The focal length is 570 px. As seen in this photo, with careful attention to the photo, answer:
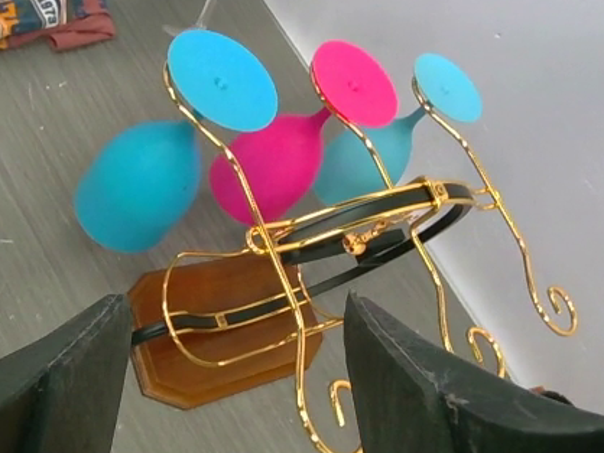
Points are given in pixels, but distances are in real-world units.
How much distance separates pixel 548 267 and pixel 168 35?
1.852 ft

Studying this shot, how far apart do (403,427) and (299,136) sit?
377mm

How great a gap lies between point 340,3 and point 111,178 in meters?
0.539

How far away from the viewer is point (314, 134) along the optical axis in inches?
18.11

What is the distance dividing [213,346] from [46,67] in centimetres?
36.1

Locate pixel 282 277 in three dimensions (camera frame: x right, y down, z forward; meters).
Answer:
(-0.011, 0.029, 0.316)

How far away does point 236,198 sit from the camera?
1.616 feet

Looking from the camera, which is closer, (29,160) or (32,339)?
(32,339)

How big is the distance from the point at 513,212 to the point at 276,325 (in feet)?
1.133

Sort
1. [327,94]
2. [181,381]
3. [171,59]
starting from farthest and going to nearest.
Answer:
[181,381]
[327,94]
[171,59]

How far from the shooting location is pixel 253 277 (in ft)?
2.006

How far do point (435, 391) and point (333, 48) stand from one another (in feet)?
1.205

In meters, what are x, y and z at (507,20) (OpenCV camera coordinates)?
(0.231, -0.233, 0.671)

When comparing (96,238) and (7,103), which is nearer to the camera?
(96,238)

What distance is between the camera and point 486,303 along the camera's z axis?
80.0cm

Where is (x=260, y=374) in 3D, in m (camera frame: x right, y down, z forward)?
(-0.042, 0.149, 0.568)

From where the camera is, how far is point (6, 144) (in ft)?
1.778

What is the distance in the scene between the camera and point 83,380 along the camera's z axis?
0.103 metres

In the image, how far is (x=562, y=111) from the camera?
664 millimetres

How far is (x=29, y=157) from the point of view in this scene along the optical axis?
549 millimetres

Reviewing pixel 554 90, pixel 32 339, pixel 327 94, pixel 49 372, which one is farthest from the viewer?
pixel 554 90

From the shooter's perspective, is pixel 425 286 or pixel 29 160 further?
pixel 425 286

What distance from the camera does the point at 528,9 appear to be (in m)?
0.654
